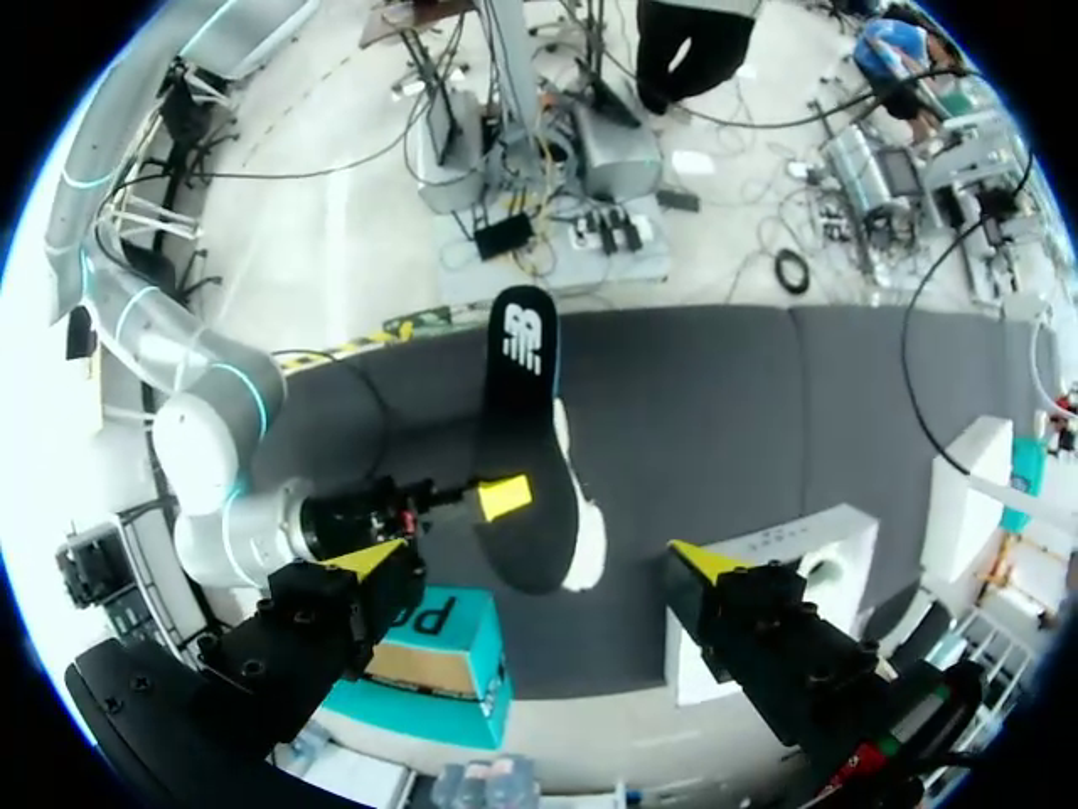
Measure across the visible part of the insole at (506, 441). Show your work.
Actual size ≈ 6.3 cm
Endpoints: (475, 443), (555, 438)
Size in pixels = sqrt((555 - 475)^2 + (443 - 438)^2) = 80 px
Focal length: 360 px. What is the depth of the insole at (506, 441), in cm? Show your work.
Distance = focal length * actual size / size in pixels = 360 * 6.3 / 80 = 28.4 cm
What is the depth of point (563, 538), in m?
0.278
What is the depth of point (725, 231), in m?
1.134
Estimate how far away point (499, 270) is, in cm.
113.6
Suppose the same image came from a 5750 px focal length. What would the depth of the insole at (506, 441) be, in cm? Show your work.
Distance = focal length * actual size / size in pixels = 5750 * 6.3 / 80 = 452.8 cm
